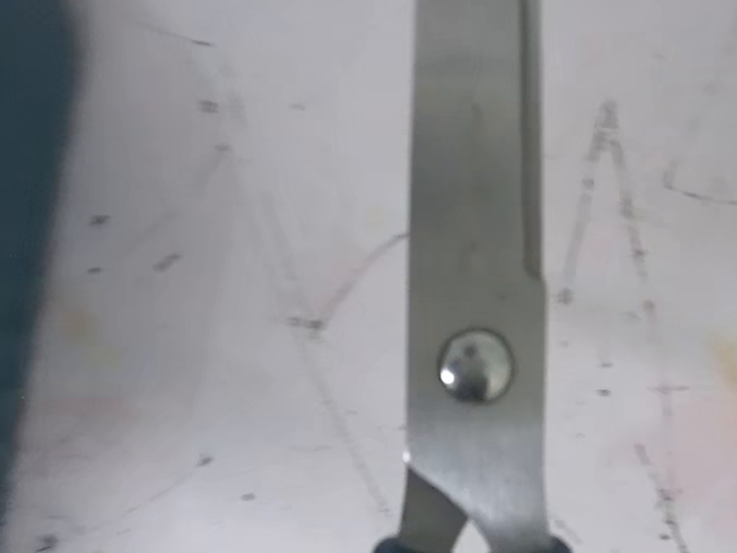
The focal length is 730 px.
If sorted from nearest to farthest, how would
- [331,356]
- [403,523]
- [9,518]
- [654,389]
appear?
1. [403,523]
2. [654,389]
3. [331,356]
4. [9,518]

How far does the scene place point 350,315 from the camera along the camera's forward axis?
0.210 metres

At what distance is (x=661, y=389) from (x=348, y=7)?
12.7 cm

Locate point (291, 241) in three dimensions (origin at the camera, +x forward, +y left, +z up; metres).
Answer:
(0.215, 0.020, 0.008)

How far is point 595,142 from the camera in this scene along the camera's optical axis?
194mm

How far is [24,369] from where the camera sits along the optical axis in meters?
0.234

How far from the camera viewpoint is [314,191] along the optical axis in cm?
21.3

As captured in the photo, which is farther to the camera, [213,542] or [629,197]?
[213,542]

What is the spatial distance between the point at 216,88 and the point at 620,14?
111mm

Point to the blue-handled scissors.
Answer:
(472, 207)

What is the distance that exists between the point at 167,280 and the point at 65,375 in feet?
0.142

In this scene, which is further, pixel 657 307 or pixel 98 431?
pixel 98 431

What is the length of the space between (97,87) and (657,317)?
0.169m

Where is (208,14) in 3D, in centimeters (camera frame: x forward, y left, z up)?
(22.2, 4.2, 6.5)

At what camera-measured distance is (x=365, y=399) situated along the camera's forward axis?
208 mm

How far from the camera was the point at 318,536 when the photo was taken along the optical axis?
0.212 metres

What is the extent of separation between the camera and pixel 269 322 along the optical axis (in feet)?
0.709

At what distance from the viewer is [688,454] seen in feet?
0.605
